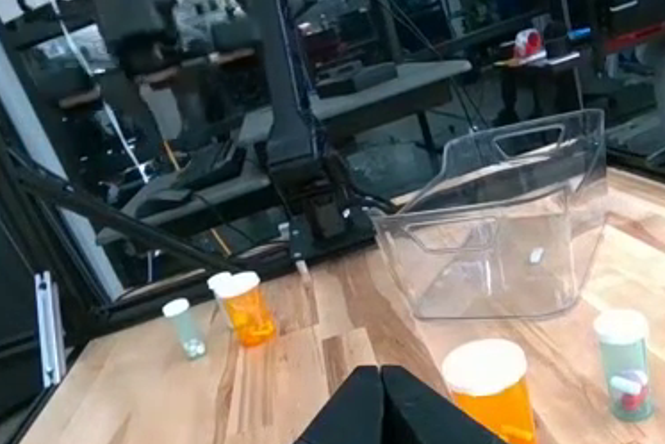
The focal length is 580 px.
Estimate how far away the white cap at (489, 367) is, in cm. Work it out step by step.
Actual size ≈ 4.5 cm
Opposite edges: (443, 367), (525, 367)
Apparent size = 525 − 443 = 82 px
Depth = focal length × actual size ÷ apparent size = 580 × 4.5 ÷ 82 = 31.8 cm
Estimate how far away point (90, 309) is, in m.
0.762
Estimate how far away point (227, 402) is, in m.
0.504
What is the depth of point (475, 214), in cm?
44.4
